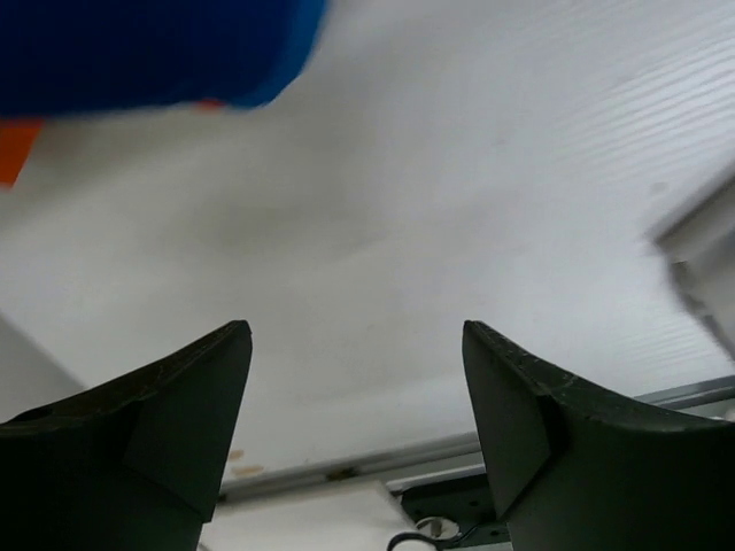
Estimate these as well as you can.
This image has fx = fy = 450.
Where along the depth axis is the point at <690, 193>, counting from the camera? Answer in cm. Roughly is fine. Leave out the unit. 17
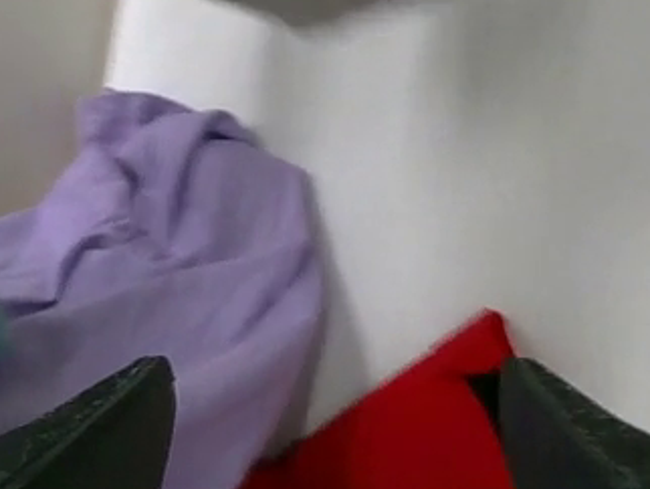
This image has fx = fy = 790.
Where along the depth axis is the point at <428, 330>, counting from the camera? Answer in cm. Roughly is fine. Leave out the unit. 44
